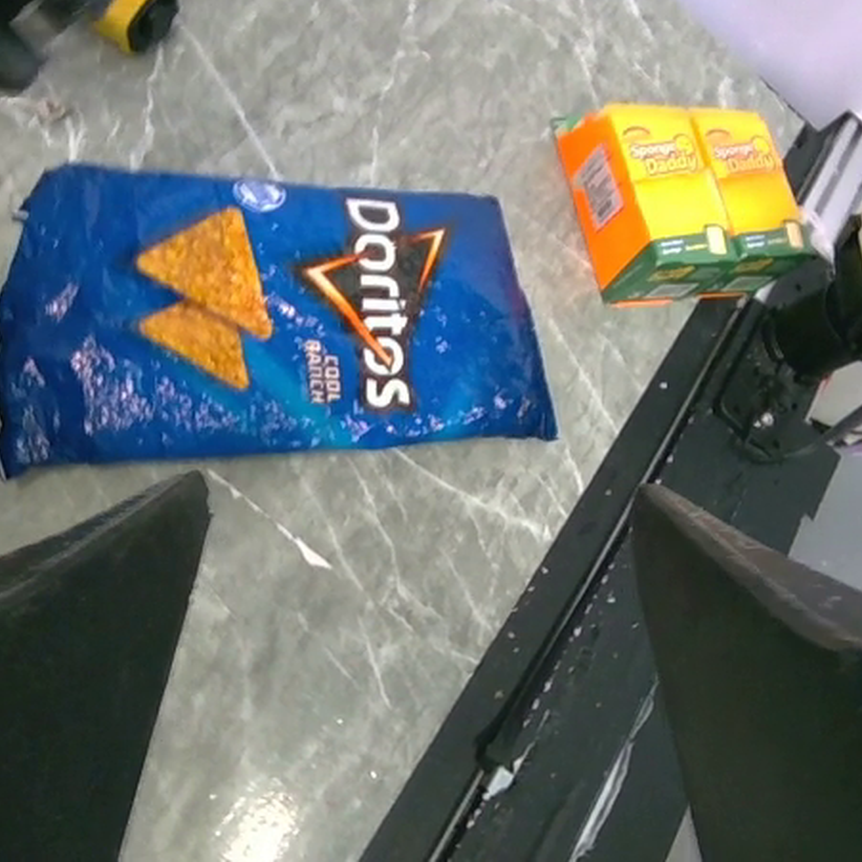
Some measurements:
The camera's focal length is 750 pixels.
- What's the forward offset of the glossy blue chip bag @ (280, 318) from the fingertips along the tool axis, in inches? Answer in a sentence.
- The forward distance from the fingertips along the gripper's axis to the glossy blue chip bag @ (280, 318) is 8.7in.
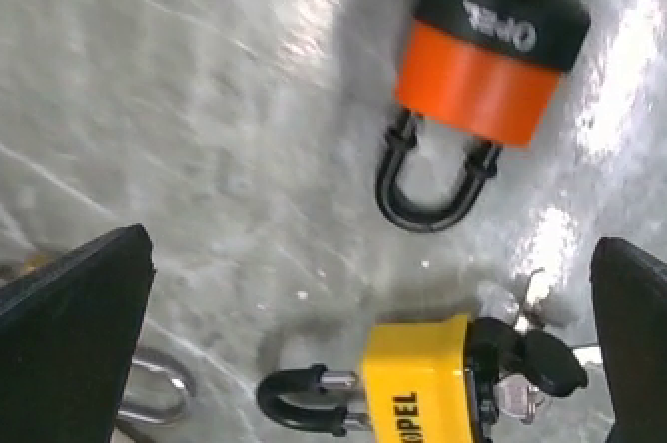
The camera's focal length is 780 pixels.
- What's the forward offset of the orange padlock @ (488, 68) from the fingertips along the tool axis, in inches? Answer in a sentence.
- The forward distance from the fingertips along the gripper's axis to the orange padlock @ (488, 68) is 2.8in.
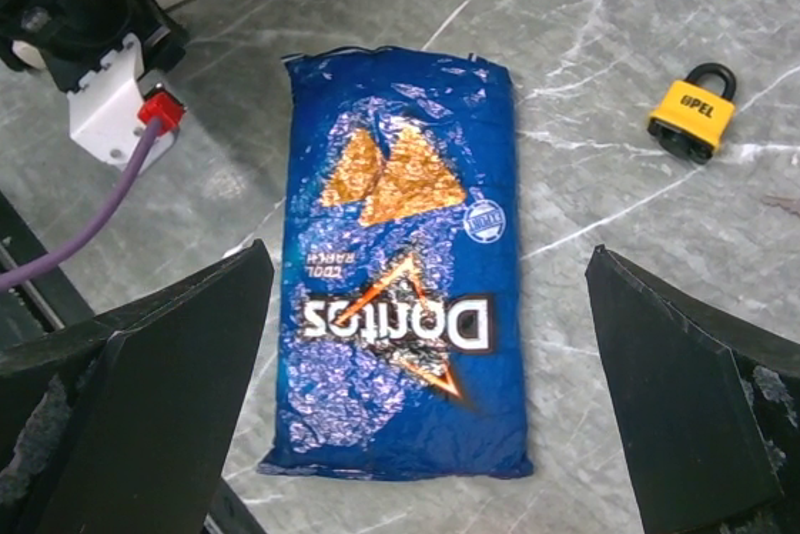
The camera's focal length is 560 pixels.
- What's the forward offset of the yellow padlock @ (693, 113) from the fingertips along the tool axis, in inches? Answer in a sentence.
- The forward distance from the fingertips along the gripper's axis to the yellow padlock @ (693, 113) is 7.8in.
